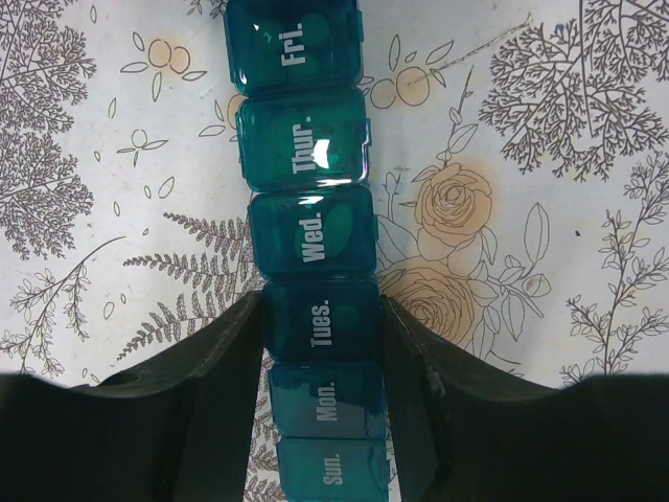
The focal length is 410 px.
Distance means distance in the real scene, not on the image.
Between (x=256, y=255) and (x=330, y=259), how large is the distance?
0.024m

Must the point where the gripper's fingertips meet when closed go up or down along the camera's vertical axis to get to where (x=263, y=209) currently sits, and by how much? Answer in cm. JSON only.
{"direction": "up", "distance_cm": 3.2}

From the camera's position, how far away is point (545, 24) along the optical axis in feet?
0.420

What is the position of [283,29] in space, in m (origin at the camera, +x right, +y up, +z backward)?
(-0.012, 0.064, -0.116)

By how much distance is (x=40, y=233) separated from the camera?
0.169m

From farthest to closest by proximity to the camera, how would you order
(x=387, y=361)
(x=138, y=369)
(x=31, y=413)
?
(x=387, y=361)
(x=138, y=369)
(x=31, y=413)

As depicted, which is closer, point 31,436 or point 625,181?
point 31,436

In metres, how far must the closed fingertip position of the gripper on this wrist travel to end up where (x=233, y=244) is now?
0.042

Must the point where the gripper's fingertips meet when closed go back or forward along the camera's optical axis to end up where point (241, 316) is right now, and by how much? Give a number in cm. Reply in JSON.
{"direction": "back", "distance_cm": 3.2}

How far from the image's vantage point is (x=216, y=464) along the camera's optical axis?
84mm

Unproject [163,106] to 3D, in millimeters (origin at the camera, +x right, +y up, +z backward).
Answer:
(-60, 55, -151)

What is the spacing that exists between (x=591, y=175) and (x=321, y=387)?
0.115 m

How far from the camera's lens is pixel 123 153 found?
156 mm

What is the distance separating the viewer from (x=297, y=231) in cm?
12.8

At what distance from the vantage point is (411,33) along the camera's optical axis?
13.4cm

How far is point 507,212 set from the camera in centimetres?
14.1

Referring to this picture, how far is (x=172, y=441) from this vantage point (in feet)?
0.200

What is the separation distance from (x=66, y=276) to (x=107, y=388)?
0.433 feet

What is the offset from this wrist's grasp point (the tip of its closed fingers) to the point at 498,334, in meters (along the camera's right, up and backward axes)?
(0.065, -0.011, -0.001)

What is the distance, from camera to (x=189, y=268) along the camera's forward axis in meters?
0.162

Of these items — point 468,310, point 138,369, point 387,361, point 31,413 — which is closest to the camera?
point 31,413

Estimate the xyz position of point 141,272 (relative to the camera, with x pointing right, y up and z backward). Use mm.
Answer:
(-75, -7, -166)

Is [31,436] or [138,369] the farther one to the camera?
[138,369]

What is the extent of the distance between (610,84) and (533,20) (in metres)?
0.032

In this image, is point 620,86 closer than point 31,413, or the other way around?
point 31,413

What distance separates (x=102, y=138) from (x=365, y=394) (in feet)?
0.447

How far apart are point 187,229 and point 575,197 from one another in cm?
14.0
